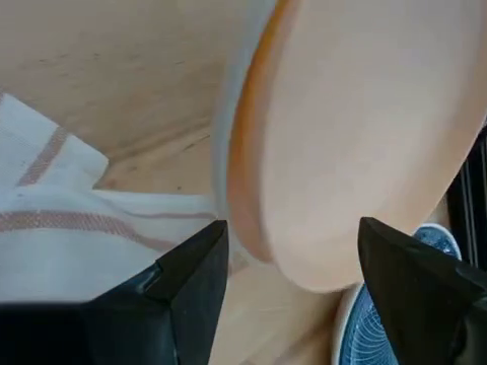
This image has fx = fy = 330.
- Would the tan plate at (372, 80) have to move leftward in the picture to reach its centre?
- yes
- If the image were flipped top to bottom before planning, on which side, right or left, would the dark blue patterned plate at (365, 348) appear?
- right
